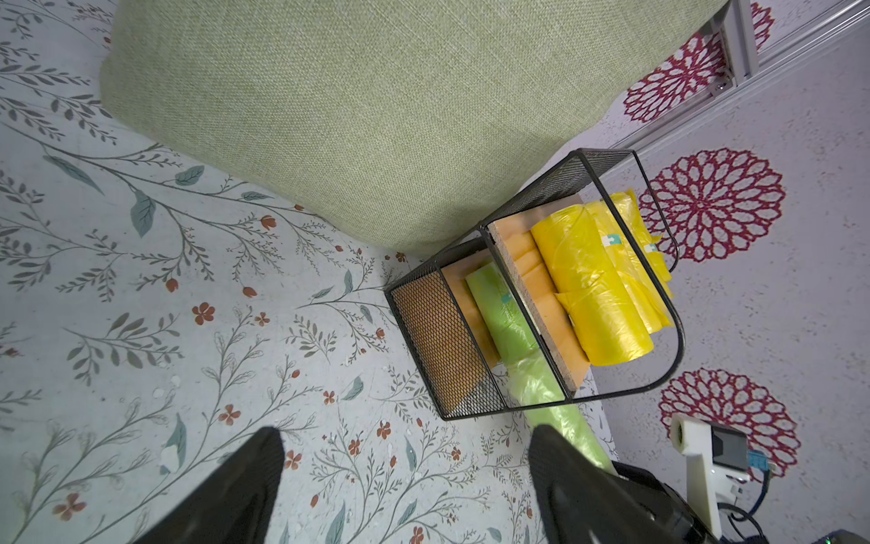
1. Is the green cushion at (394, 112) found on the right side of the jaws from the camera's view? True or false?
False.
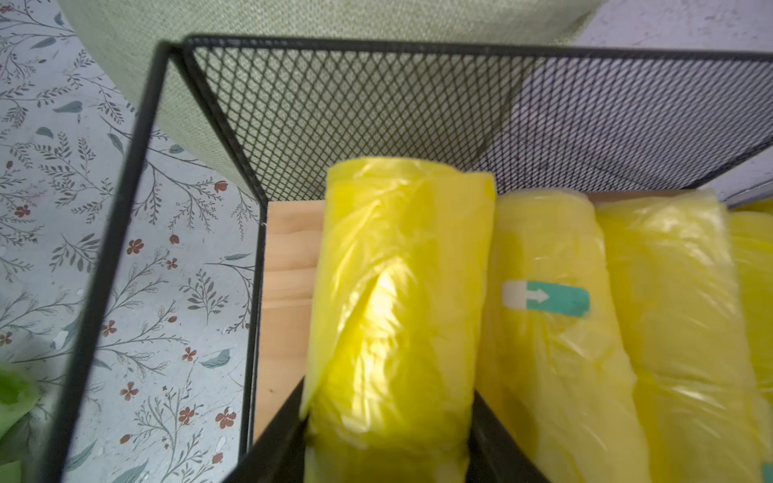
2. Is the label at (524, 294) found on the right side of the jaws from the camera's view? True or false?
True.
